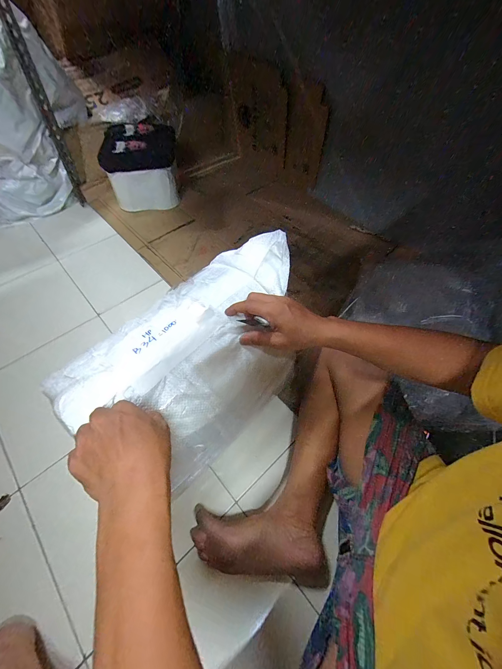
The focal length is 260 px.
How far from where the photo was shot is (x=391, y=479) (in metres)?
0.408

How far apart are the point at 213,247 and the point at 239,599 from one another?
0.838 metres

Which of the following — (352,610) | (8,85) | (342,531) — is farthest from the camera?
(8,85)

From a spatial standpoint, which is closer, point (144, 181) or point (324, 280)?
point (324, 280)

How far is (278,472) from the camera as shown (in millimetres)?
542

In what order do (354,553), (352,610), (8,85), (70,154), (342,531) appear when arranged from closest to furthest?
(352,610)
(354,553)
(342,531)
(8,85)
(70,154)

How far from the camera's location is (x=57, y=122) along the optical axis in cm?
89.1

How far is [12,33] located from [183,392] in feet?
3.701

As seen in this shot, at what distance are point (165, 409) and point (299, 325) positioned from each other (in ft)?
0.693

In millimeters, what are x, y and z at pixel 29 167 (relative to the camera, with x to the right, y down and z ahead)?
(-743, -560, 878)

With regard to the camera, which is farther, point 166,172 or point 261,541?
point 166,172

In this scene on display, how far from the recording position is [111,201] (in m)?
1.048

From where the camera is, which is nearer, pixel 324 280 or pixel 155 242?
pixel 324 280

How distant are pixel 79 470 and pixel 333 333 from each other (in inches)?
12.87

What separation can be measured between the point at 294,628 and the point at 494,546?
1.283ft

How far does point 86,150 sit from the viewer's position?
100.1 centimetres

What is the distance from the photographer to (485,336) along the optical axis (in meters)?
0.613

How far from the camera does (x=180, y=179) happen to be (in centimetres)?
95.7

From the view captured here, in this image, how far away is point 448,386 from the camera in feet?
1.206

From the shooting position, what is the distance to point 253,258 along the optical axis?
459mm

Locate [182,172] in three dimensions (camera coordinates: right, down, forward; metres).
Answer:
(-0.248, -0.582, 0.943)

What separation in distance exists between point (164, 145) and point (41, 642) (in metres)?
1.207

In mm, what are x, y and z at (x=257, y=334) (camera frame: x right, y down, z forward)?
(10, 0, 386)
